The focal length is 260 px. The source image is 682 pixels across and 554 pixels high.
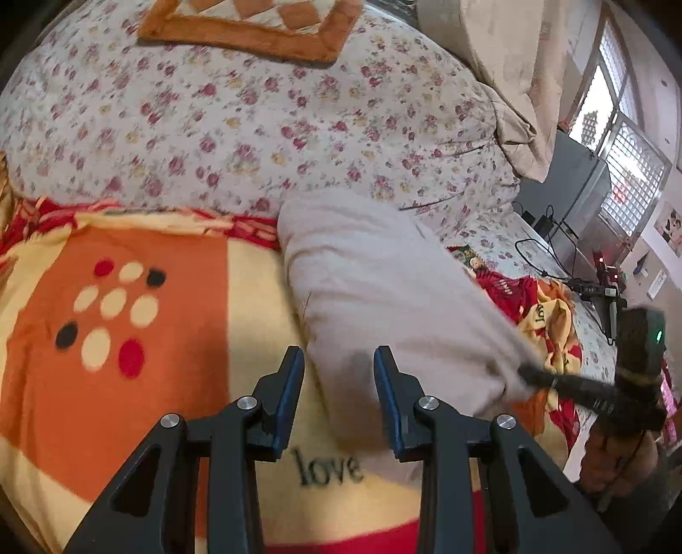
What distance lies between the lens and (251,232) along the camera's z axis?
0.34 meters

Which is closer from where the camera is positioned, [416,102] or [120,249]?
[120,249]

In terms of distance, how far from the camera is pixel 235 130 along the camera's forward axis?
1.056 feet

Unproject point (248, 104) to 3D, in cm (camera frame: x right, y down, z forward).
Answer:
(-14.5, -28.5, 32.3)

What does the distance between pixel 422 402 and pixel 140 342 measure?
19.7cm

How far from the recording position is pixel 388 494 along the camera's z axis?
13.6 centimetres

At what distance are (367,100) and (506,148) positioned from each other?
45.4 centimetres

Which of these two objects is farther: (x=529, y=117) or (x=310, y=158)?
(x=529, y=117)

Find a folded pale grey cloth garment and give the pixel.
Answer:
(383, 298)

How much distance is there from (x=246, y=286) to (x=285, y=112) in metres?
0.31

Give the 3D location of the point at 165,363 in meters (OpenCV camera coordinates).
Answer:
(-0.128, 0.057, 0.156)

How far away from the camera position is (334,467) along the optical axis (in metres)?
0.14

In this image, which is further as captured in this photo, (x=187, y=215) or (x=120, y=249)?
(x=187, y=215)

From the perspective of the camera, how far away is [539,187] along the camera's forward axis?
0.65 m

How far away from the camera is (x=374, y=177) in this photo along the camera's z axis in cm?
43.5

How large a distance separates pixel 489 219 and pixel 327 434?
648 mm

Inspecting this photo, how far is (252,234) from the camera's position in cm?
34.3

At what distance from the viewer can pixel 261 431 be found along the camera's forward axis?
0.07 metres
